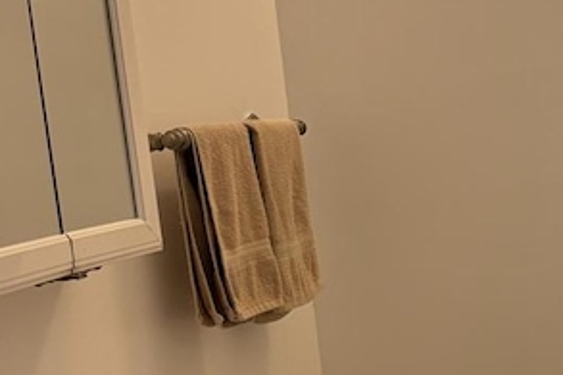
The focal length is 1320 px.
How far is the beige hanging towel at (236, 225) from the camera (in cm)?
200.6
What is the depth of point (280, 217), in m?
2.215
